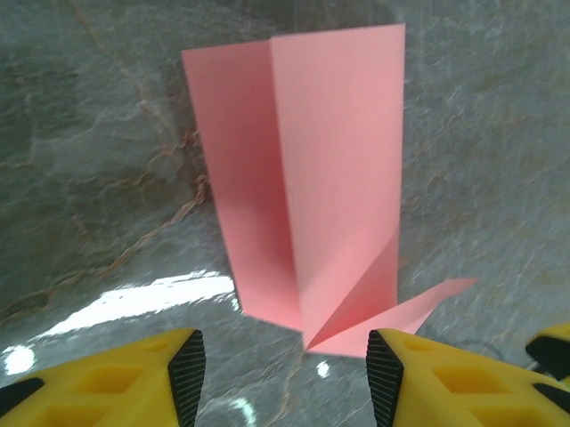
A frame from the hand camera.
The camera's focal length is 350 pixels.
**Question:** Would the gripper still be short of the paper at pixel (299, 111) after advancing 5.9 inches in the direction it points? (yes/no)
**Answer:** No.

**Question:** Sideways move to line up with the paper, please.
**Answer:** Right: 0.2 inches.

**Question:** What vertical jog, in the gripper frame, puts the fingertips in line with the paper?
**Answer:** Up: 2.0 inches.

